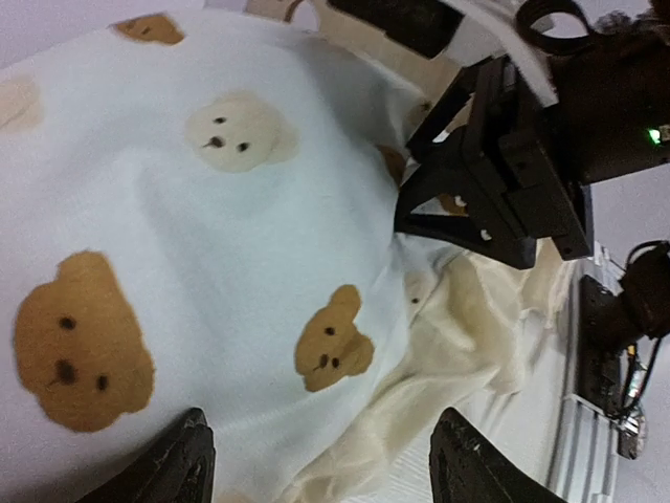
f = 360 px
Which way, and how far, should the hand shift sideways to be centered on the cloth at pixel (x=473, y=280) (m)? right by 0.082
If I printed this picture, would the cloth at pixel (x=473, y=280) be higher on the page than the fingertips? yes
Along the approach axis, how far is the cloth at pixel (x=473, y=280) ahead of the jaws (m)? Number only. 0.097
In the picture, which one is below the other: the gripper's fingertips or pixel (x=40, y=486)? pixel (x=40, y=486)
